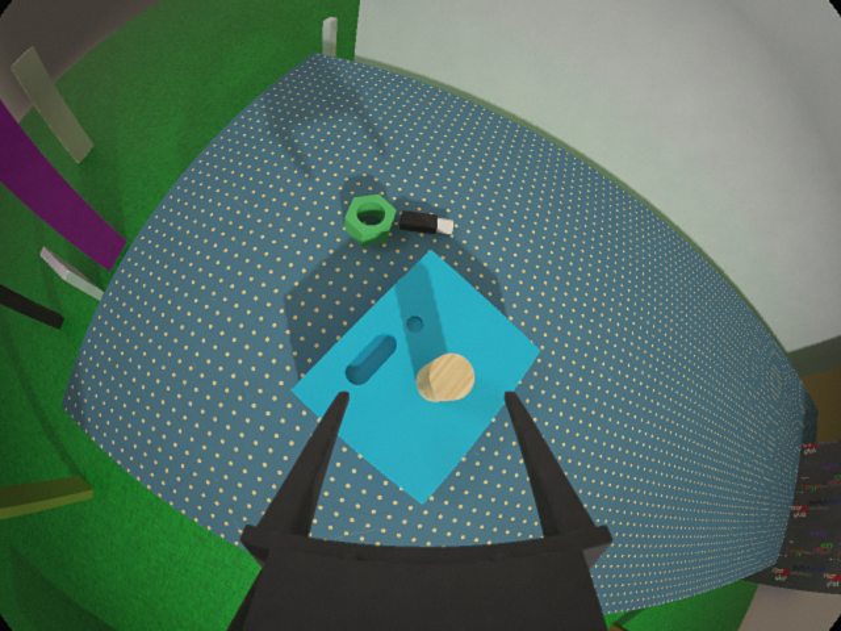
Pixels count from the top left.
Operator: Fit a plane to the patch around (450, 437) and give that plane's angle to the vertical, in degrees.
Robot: 90 deg
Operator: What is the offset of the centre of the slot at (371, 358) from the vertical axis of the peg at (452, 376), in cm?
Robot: 4.5 centimeters
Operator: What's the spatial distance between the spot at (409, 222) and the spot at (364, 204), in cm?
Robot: 4.2 centimeters
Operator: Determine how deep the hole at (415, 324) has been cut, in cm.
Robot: 0.4 centimeters
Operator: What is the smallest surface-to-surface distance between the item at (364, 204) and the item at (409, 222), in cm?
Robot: 0.6 centimeters
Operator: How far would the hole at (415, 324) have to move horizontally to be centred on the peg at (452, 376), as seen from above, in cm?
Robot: 4.1 centimeters
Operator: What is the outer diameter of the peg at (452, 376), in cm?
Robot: 2.6 centimeters
